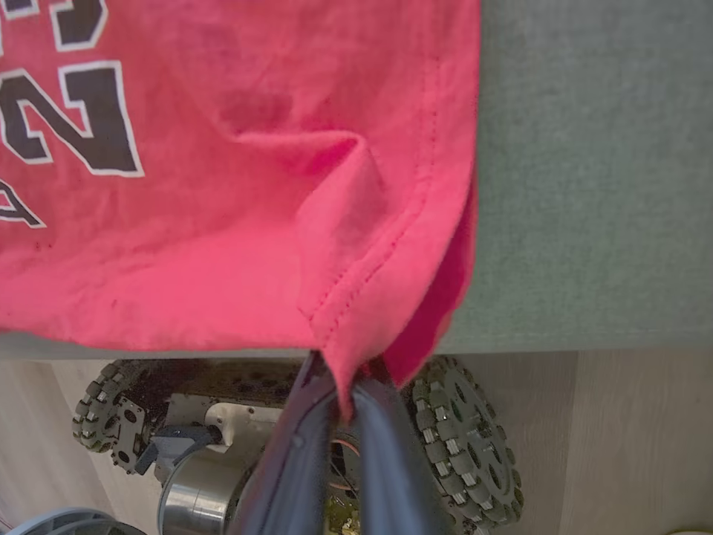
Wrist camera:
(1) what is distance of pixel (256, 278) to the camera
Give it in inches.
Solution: 5.1in
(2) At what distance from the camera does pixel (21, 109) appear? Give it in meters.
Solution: 0.140m
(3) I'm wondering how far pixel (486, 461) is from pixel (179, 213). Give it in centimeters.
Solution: 37.7cm
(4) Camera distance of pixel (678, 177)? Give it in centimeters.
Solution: 10.9cm
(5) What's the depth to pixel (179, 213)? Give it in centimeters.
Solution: 14.4cm
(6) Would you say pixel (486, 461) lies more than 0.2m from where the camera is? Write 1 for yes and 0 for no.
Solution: 1
